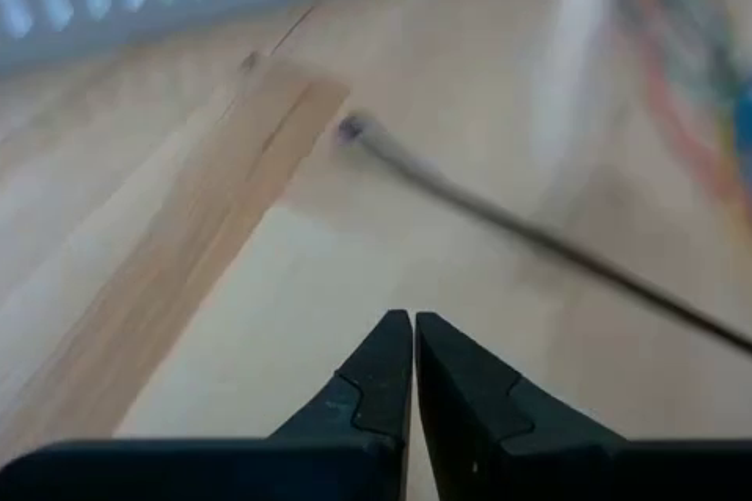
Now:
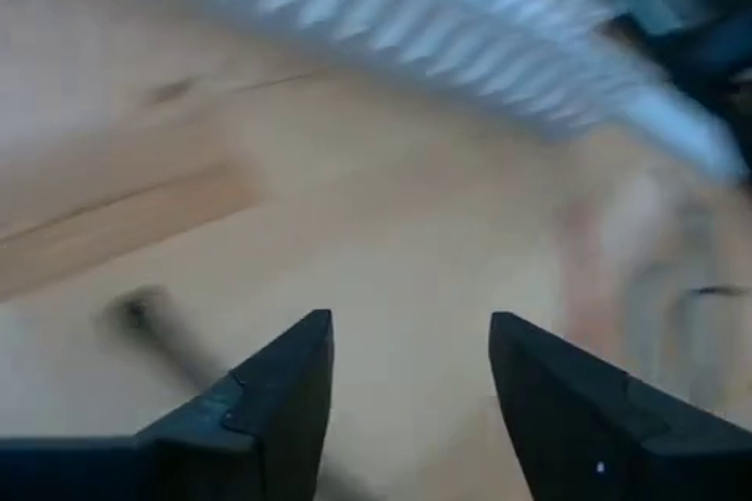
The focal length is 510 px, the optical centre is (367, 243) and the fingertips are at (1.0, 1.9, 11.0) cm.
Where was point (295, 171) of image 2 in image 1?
[357, 61]
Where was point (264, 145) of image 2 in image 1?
[326, 58]
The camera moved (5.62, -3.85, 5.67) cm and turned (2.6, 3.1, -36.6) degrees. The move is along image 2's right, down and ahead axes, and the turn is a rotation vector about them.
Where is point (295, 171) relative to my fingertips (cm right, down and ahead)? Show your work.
Same point in image 1: (357, 61)
Lens distortion: small
With the camera's turn undone = (357, 61) rotated by (-2.6, -3.1, 36.6) degrees = (433, 107)
Disparity in x = 433 - 295 = 138 px
Pixels from centre = 433 - 367 = 66 px
Depth = (focal length × move right - pixels from centre × move ahead) / disparity = (510 × 5.62 - 66 × 5.67) / 138 = (2866.2 - 374.22) / 138 = 2491.98 / 138 = 18.1 cm
Right of the camera = (x - centre x) × depth / focal length = (295 - 367) × 18.1 / 510 = -2.6 cm
Down from the camera = (y - centre y) × depth / focal length = (171 - 243) × 18.1 / 510 = -2.6 cm
From the fingertips = (right, down, depth) - fingertips = (-2.6, -2.6, 18.1) - (1.0, 1.9, 11.0) = (-3.6, -4.5, 7.1) cm
If I closed now, would that point be between the fingertips? no
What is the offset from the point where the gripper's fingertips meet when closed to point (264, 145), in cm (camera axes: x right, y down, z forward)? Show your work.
Same point in image 1: (326, 58)
Lens distortion: small
With the camera's turn undone = (326, 58) rotated by (-2.6, -3.1, 36.6) degrees = (411, 86)
Disparity in x = 411 - 264 = 147 px
Pixels from centre = 411 - 367 = 44 px
Depth = (focal length × move right - pixels from centre × move ahead) / disparity = (510 × 5.62 - 44 × 5.67) / 147 = (2866.2 - 249.48) / 147 = 2616.72 / 147 = 17.8 cm
Right of the camera = (x - centre x) × depth / focal length = (264 - 367) × 17.8 / 510 = -3.6 cm
Down from the camera = (y - centre y) × depth / focal length = (145 - 243) × 17.8 / 510 = -3.4 cm
From the fingertips = (right, down, depth) - fingertips = (-3.6, -3.4, 17.8) - (1.0, 1.9, 11.0) = (-4.6, -5.3, 6.8) cm
If I closed now, would that point be between the fingertips? no
